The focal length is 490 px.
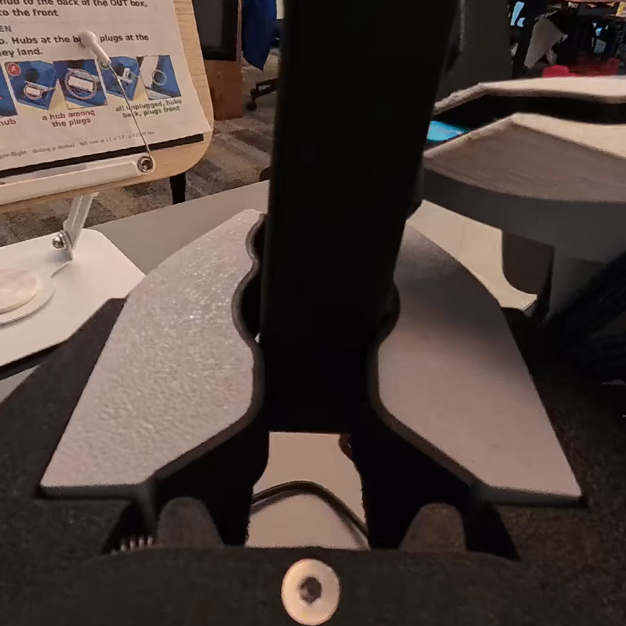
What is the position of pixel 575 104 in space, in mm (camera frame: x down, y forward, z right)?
(-45, 99, 56)

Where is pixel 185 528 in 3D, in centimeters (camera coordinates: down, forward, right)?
(2.4, 6.1, -1.5)

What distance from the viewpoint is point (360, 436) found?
0.083 metres

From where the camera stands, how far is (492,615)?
52mm

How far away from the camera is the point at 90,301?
42.7cm

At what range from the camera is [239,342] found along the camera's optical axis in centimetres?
8.6

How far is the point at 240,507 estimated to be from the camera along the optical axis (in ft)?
0.925

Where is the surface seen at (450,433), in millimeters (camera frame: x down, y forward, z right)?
(16, 73, 20)

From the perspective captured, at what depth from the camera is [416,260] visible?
10.6 cm

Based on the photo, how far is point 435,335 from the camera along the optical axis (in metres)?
0.088

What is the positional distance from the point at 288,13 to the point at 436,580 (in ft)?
0.213

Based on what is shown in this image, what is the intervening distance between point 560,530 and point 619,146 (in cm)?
5.9

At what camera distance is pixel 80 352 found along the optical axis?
3.29 inches

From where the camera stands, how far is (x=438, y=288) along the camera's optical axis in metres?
0.098
